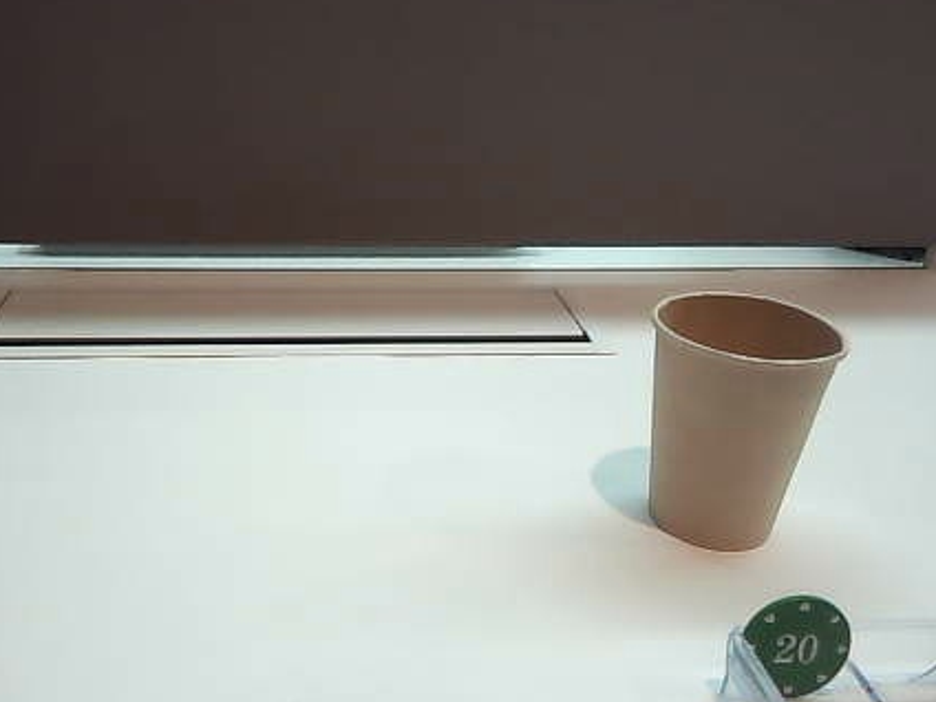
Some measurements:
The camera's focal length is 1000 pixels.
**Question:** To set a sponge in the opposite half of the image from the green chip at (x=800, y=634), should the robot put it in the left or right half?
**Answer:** left

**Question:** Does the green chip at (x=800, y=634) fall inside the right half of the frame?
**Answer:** yes

